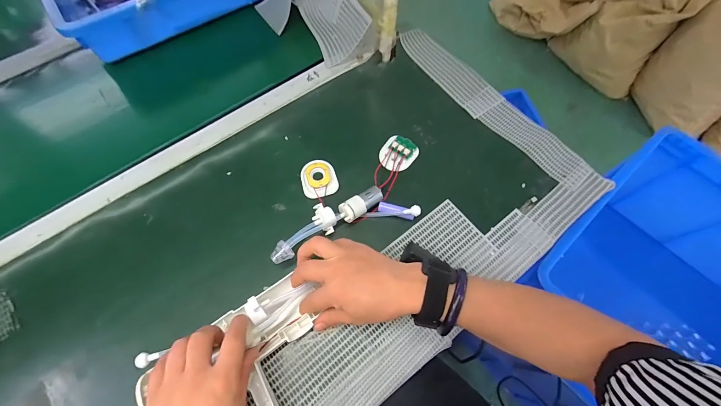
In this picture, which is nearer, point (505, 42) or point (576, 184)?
point (576, 184)

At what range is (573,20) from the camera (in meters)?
1.423

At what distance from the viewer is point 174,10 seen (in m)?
0.520

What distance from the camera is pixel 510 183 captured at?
456 mm

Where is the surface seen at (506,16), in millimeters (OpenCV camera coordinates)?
(759, -969, 1637)

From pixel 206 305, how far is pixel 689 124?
1680 millimetres

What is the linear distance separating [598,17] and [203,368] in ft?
5.845

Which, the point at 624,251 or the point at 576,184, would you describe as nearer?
the point at 576,184

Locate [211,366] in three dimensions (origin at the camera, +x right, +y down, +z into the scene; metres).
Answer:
(-0.132, 0.145, 0.278)

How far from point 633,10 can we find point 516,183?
132.1 cm

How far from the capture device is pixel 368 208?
16.59 inches

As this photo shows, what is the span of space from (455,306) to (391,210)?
15.8 cm

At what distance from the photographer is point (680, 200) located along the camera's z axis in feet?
1.965

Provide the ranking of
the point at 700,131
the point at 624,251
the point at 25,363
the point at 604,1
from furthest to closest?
the point at 604,1 → the point at 700,131 → the point at 624,251 → the point at 25,363

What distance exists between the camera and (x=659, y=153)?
575 millimetres

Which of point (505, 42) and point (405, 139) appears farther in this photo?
point (505, 42)

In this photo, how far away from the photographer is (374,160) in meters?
0.469

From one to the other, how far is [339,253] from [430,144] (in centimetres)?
24.1

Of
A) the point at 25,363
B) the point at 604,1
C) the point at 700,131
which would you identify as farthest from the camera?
the point at 604,1

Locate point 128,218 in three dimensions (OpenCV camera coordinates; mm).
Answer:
(-301, 21, 409)

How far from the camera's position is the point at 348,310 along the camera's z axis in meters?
0.314

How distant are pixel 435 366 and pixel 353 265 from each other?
10.82 inches

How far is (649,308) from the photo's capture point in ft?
2.155
